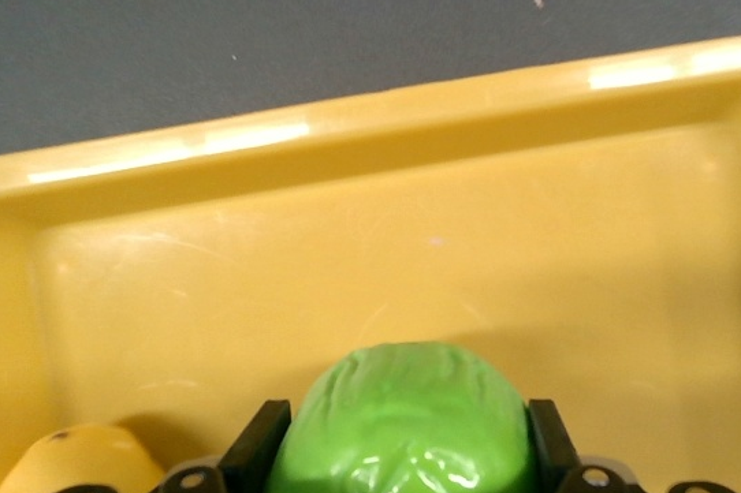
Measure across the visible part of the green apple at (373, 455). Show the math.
Actual size ~ 6.3 cm
Opposite edges: (278, 455), (536, 455)
Size in the image = 536 - 278 = 258 px
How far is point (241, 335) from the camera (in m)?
0.211
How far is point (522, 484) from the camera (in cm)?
12.2
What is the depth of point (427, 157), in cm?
20.6
